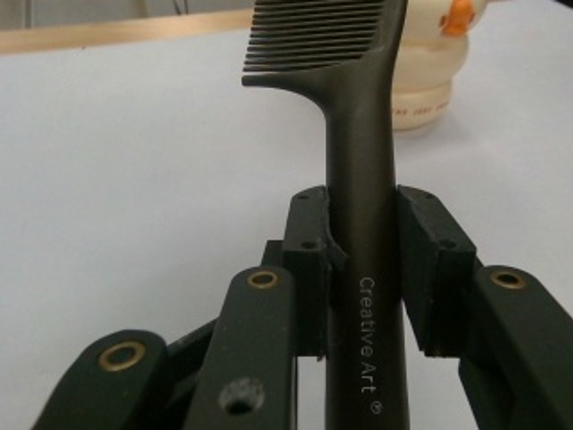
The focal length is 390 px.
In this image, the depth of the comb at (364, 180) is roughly 0.09m.
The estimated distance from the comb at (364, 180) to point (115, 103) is 0.25m.
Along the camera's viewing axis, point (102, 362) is 0.06m out.
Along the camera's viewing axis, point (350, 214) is 0.09m out.
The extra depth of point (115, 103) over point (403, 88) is 0.04m.
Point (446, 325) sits 0.08m from the camera.
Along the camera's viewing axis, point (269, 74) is 0.10m out.
